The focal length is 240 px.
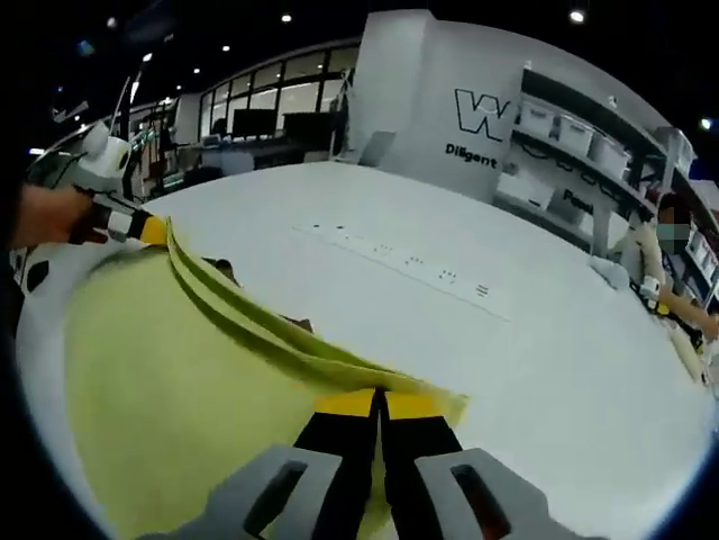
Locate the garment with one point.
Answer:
[169,393]

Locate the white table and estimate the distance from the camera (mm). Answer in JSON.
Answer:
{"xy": [539, 338], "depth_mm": 193}

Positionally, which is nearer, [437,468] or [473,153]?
[437,468]

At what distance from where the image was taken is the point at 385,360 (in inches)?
6.14

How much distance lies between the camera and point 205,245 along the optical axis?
9.51 inches

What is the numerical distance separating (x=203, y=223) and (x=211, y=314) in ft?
0.77

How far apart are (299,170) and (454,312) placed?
0.68 metres

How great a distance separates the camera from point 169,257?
191 millimetres

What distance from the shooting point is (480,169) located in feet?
6.42

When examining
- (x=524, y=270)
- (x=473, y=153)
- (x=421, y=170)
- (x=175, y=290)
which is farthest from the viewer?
(x=421, y=170)

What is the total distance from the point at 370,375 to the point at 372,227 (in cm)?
25.9

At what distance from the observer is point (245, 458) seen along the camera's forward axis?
0.260 ft

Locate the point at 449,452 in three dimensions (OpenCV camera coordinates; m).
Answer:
(0.024, 0.052, 0.056)

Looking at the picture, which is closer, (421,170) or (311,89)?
(421,170)

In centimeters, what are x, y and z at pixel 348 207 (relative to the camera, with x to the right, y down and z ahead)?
(-4.1, -13.1, 40.5)

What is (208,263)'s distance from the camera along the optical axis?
184 millimetres

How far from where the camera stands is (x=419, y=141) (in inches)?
82.54

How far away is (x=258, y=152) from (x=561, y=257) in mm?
2142

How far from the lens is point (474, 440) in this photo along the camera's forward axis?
0.363 ft
